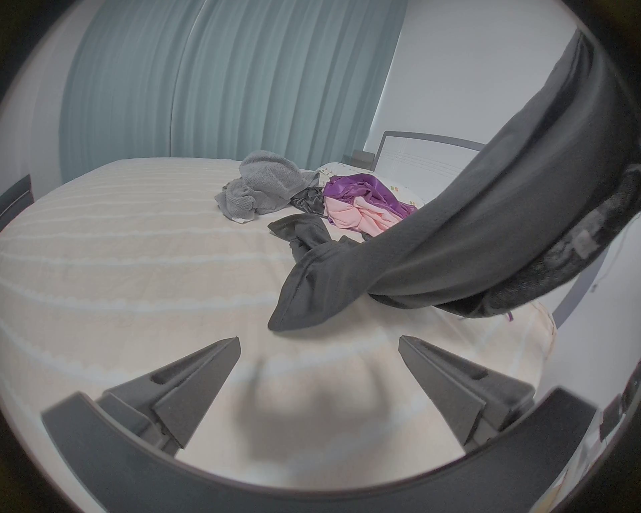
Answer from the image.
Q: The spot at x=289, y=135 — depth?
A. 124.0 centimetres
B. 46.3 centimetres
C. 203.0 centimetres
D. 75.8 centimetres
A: A. 124.0 centimetres
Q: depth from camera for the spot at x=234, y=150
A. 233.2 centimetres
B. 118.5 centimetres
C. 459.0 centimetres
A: B. 118.5 centimetres
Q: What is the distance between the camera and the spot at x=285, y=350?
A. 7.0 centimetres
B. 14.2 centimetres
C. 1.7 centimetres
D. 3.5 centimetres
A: B. 14.2 centimetres
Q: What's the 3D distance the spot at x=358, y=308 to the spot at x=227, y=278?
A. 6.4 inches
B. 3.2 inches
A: A. 6.4 inches
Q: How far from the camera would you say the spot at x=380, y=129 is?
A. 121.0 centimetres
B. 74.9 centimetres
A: A. 121.0 centimetres
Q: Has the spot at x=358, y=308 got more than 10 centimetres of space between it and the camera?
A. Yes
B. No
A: A. Yes
